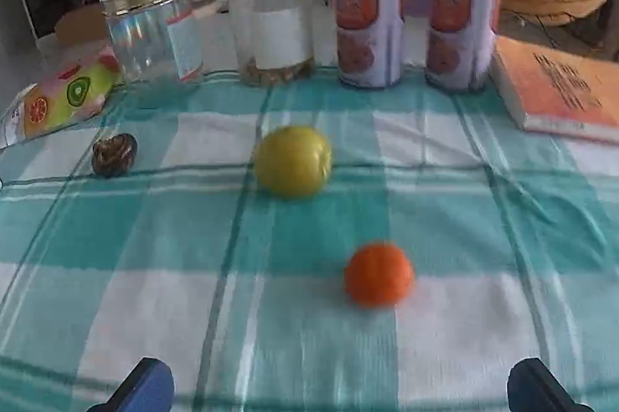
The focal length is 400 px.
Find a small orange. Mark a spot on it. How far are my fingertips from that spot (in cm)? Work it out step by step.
Where the fingertips would meet: at (342, 356), depth ≈ 12.9 cm
Small orange: at (378, 274), depth ≈ 19.7 cm
Ahead = object depth − fingertip depth = 19.7 − 12.9 = 6.8 cm
Right of the fingertips ≈ 1.9 cm
Down from the fingertips ≈ -2.3 cm
Total distance = √(ahead² + right² + down²) = √(6.8² + 1.9² + (-2.3)²) = 7.4 cm
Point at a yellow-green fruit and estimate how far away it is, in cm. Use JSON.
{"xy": [294, 161], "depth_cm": 23.7}
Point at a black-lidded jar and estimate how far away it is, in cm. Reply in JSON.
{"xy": [271, 22], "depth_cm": 31.8}
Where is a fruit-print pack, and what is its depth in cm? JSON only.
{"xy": [67, 97], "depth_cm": 33.8}
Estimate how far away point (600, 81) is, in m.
0.336
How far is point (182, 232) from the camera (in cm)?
24.9
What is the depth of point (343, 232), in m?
0.246
